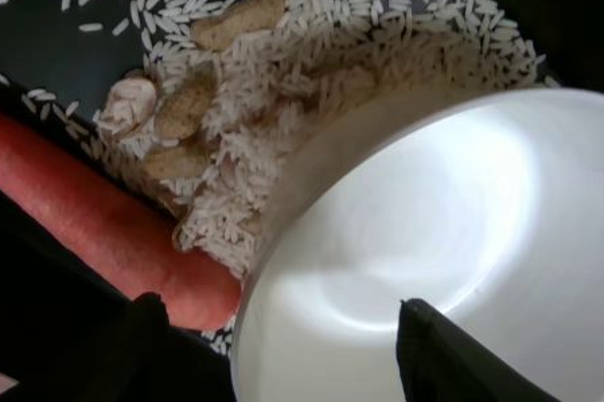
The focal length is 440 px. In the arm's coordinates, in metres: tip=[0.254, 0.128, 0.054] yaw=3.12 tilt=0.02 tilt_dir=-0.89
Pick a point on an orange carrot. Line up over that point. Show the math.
Orange carrot: at (98, 221)
Where the gripper would land: (284, 185)
Offset right in the image ~ -0.057 m
Offset up in the image ~ -0.003 m
Image right, in the arm's axes = (cos(yaw), sin(yaw)) = (cos(3.12), sin(3.12)) = (-1.000, 0.022)
Image up, in the arm's axes = (-sin(yaw), cos(yaw)) = (-0.022, -1.000)
Move = offset right * image right + offset up * image up = -0.057 * (-1.000, 0.022) + (-0.003) * (-0.022, -1.000) = (0.057, 0.002) m
Goal = tip + move = (0.254, 0.128) + (0.057, 0.002) = (0.311, 0.130) m
Length of the move = sqrt(0.057**2 + 0.002**2) = 0.057 m
Lined up before moving (within 0.02 m)? 0.057 >= 0.02, so no
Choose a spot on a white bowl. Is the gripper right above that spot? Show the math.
White bowl: at (507, 206)
Where the gripper would land: (284, 185)
Offset right in the image ~ 0.072 m
Offset up in the image ~ 0.000 m
Image right, in the arm's axes = (cos(yaw), sin(yaw)) = (cos(3.12), sin(3.12)) = (-1.000, 0.022)
Image up, in the arm's axes = (-sin(yaw), cos(yaw)) = (-0.022, -1.000)
Move = offset right * image right + offset up * image up = 0.072 * (-1.000, 0.022) + 0.000 * (-0.022, -1.000) = (-0.072, 0.002) m
Goal = tip + move = (0.254, 0.128) + (-0.072, 0.002) = (0.182, 0.130) m
Length of the move = sqrt((-0.072)**2 + 0.002**2) = 0.072 m
Lined up (within 0.02 m)? 0.072 >= 0.02, so no
